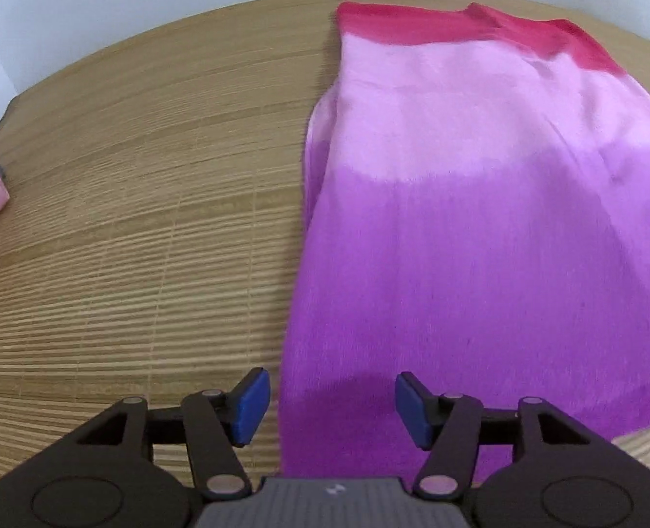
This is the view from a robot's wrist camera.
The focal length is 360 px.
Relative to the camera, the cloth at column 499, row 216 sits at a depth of 20 centimetres.
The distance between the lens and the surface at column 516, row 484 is 5 centimetres.
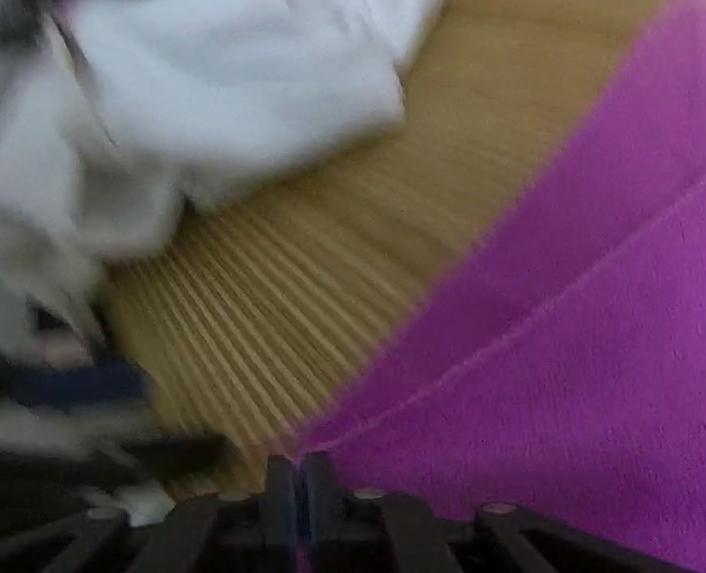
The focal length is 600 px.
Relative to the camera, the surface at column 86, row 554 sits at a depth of 7 centimetres.
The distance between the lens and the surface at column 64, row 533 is 8 centimetres.
